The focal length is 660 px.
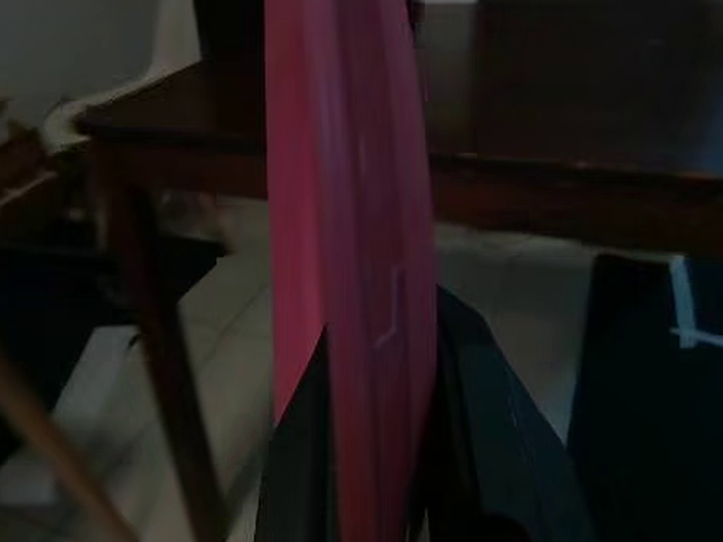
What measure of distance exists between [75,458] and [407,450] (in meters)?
0.913

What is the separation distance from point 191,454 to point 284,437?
83.4 cm

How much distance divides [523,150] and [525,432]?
0.426 metres

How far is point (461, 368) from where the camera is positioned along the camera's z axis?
0.077 metres

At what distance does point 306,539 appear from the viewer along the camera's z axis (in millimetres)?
64

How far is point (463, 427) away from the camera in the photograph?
72mm

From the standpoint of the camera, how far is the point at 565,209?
47.3 centimetres

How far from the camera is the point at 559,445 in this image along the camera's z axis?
2.92 inches

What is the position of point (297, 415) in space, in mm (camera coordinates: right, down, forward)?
(-7, 16, 75)

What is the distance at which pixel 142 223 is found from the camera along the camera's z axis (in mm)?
679

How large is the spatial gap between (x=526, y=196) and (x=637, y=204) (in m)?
0.072

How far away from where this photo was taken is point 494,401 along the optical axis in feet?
0.247

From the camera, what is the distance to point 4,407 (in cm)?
77.5

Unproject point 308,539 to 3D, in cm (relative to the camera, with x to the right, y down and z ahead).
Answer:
(-0.5, 2.5, 6.4)

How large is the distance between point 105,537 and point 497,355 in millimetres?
1058

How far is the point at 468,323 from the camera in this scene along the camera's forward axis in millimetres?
87

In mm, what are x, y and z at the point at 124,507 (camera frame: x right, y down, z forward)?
(-368, 365, 1027)
